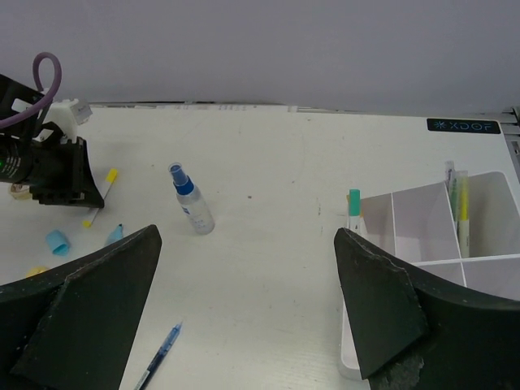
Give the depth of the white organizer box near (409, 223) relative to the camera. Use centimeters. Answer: 39.8 centimeters
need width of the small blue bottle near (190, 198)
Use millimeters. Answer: 30 millimeters
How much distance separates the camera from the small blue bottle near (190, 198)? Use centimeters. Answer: 41.4 centimeters
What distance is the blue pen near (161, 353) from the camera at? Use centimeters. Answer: 37.4 centimeters
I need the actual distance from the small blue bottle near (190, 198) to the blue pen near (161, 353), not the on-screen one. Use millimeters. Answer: 189 millimeters
